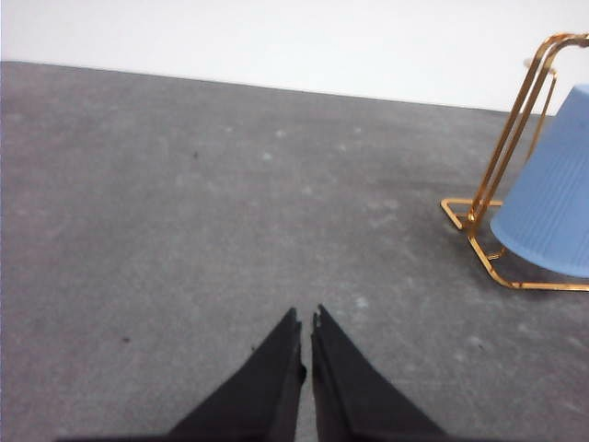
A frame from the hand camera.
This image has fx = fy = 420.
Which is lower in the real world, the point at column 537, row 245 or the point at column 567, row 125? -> the point at column 537, row 245
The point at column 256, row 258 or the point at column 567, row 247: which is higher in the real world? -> the point at column 567, row 247
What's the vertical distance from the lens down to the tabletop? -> around 205 millimeters
